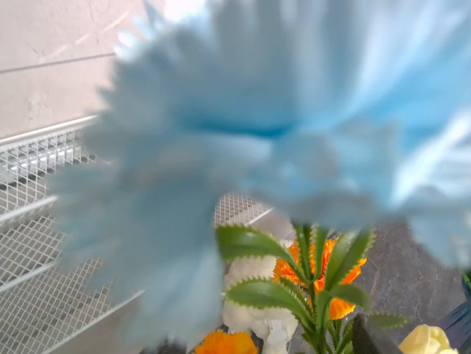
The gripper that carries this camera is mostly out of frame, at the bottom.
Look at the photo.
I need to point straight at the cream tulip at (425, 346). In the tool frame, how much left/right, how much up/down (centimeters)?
You'd move 10.5 centimeters right and 6.4 centimeters down.
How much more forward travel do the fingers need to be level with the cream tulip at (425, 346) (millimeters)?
35 millimeters forward.
